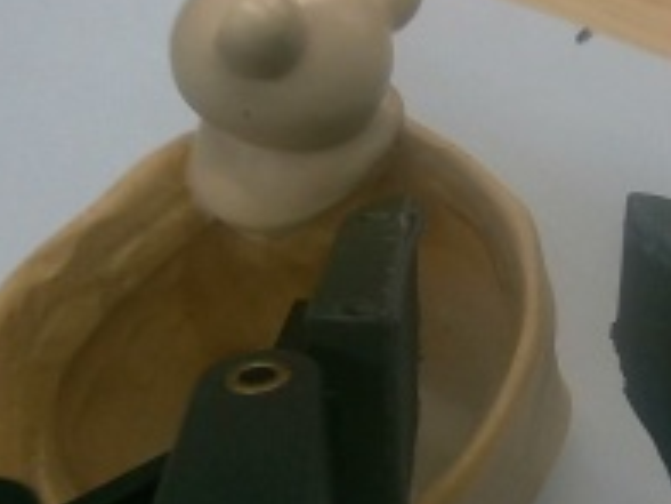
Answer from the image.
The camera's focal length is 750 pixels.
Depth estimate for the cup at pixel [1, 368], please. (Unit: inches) Approximately 3.7 in.
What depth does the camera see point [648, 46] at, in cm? Approximately 23.8 cm.
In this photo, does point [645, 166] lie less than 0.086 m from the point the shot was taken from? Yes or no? No.
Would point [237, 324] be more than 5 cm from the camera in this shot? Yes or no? Yes.
